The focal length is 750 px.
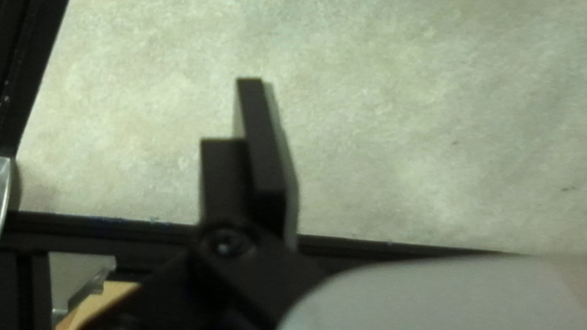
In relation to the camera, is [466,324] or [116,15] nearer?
[466,324]

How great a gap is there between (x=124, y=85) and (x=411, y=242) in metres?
0.190

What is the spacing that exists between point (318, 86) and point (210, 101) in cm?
4.3

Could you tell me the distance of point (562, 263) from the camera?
0.088 metres

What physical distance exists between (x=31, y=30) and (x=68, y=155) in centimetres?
6.1

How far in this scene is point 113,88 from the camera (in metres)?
0.264

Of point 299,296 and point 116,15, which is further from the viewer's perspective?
point 116,15

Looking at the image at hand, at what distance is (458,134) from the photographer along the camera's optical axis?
0.344m

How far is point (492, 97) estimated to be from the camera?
1.094ft

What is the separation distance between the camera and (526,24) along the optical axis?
30.7 cm

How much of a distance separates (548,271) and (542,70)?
26.0 cm

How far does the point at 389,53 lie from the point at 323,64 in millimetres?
27

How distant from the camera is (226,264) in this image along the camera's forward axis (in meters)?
0.103

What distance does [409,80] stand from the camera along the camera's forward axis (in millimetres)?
310

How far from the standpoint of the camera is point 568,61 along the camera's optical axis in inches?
13.03

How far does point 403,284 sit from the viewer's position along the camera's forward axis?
83 millimetres

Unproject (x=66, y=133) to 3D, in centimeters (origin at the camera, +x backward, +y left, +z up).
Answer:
(-27.3, 8.5, 1.1)

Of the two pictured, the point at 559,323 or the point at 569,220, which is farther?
the point at 569,220

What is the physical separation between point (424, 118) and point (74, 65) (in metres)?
0.153

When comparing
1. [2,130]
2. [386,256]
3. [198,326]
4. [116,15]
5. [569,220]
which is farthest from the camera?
[569,220]

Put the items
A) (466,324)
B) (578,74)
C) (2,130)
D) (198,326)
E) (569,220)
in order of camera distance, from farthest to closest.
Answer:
(569,220) → (578,74) → (2,130) → (198,326) → (466,324)

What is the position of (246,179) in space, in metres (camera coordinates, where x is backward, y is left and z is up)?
(-0.122, 0.008, -0.002)

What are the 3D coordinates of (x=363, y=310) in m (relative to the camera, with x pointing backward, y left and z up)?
(-0.080, -0.007, -0.015)
